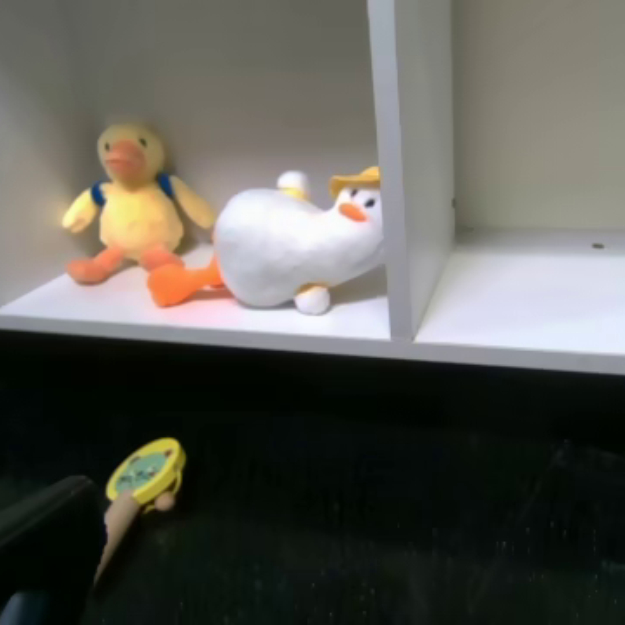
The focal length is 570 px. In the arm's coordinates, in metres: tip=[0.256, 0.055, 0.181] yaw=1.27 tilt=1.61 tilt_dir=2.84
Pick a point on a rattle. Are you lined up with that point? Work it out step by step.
Rattle: at (143, 478)
Where the gripper would land if it went straight down: below the picture
Offset right in the picture ≈ -0.155 m
Offset up in the picture ≈ 0.182 m
Picture right, in the arm's axes = (cos(yaw), sin(yaw)) = (cos(1.27), sin(1.27)) = (0.296, 0.955)
Picture up, in the arm's axes = (-sin(yaw), cos(yaw)) = (-0.955, 0.296)
Move = offset right × picture right + offset up × picture up = -0.155 × (0.296, 0.955) + 0.182 × (-0.955, 0.296) = (-0.220, -0.094) m
Goal = tip + move = (0.256, 0.055) + (-0.220, -0.094) = (0.036, -0.039) m
Distance to move = √((-0.220)² + (-0.094)²) = 0.239 m
Lined up (within 0.02 m)? 0.239 ≥ 0.02, so no
